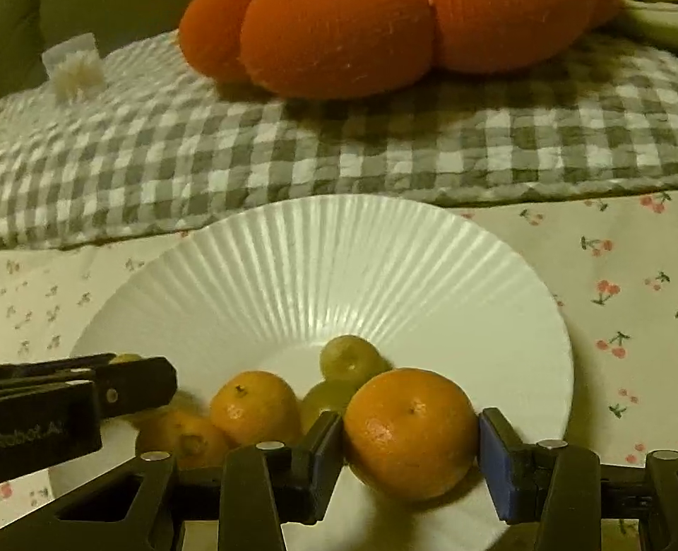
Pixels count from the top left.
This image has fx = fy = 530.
Compute the norm of the vector from the spot at (302,158) to the spot at (164,176). Answer in cm. Leave out the unit.
10.8
How far from the camera would you say the spot at (607,140) is? Answer in cm. Leave out the unit.
28.3
Is it the spot at (164,176) or the spot at (421,66) that's closer to the camera?
spot at (421,66)
Determine whether the spot at (490,202) or the spot at (375,443) is closer to the camera.
spot at (375,443)
What's the range from the camera to the spot at (302,158)? Answer in cm. Leave out the unit.
33.5
Please tell me the depth of the spot at (366,17) as seen from the camera. Answer in cm. Leave out the unit.
28.1
